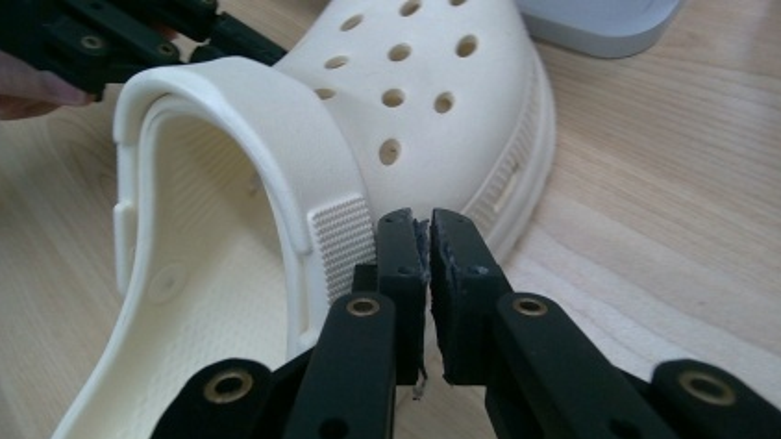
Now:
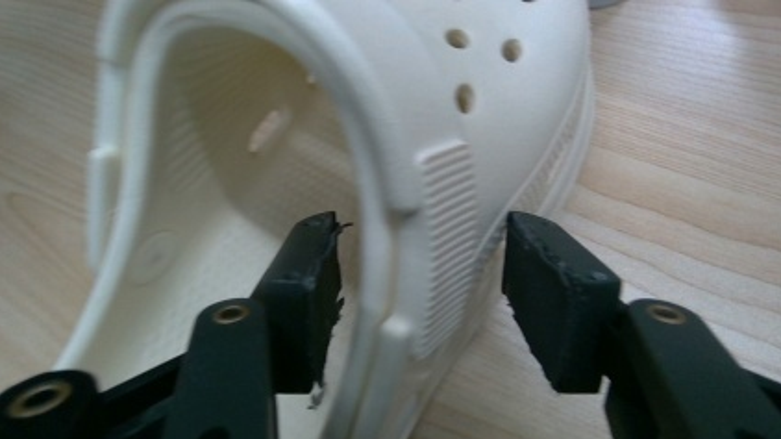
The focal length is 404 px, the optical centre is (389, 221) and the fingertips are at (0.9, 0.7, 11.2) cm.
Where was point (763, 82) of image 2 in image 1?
[766, 155]
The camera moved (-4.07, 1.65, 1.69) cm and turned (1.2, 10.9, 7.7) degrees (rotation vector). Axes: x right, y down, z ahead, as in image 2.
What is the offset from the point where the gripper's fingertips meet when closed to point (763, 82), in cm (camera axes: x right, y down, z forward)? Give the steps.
In image 1: (766, 155)
Lens distortion: small
With the camera's turn undone = (766, 155) rotated by (-1.2, -10.9, -7.7) degrees = (632, 134)
Shift in x = 632 - 763 = -131 px
Pixels from centre = 632 - 389 = 243 px
Depth = (focal length * move right - pixels from centre * move ahead) / shift = (404 * (-4.07) - 243 * 1.69) / (-131) = (-1644.28 - 410.67) / (-131) = -2054.95 / (-131) = 15.7 cm
Right of the camera: about 14.7 cm
Down from the camera: about -5.4 cm
From the fingertips = (right, down, depth) - fingertips = (14.7, -5.4, 15.7) - (0.9, 0.7, 11.2) = (13.8, -6.1, 4.5) cm
Is that point where the fingertips would close? no
